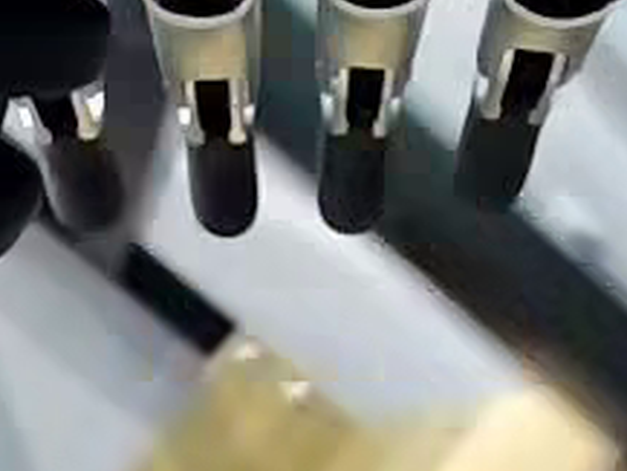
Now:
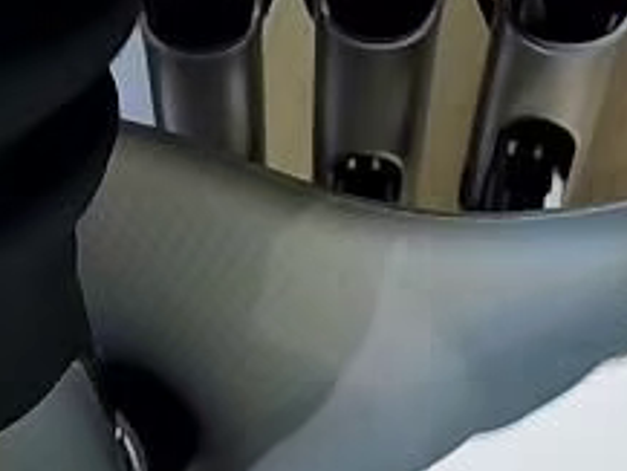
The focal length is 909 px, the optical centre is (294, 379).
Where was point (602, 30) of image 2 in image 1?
on the gripper
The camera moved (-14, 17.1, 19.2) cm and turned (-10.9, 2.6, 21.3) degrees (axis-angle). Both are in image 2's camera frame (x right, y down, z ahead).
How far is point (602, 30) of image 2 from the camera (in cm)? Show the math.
Same point in image 1: it moves with the camera, so can't triangulate
Depth by eye ~ 11.1 cm
